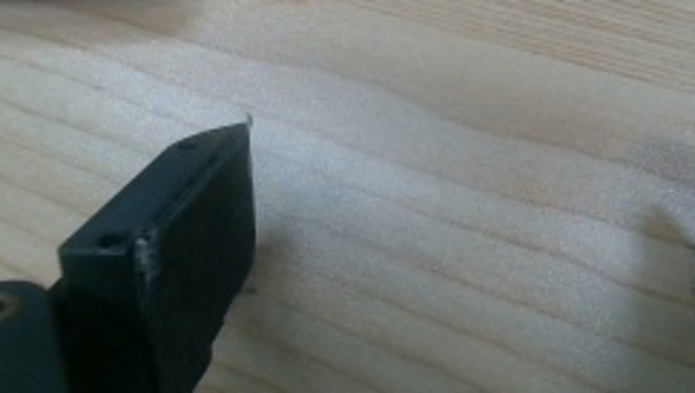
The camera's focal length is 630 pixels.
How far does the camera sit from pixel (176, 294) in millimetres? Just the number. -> 71
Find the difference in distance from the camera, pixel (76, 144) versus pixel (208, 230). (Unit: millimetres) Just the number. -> 40
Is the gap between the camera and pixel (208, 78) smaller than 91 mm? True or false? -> False.
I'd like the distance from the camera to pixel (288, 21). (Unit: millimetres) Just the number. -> 126
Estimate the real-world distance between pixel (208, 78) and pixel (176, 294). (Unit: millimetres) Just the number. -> 61
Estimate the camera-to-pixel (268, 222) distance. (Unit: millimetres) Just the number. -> 109
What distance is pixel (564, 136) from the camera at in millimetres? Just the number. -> 110
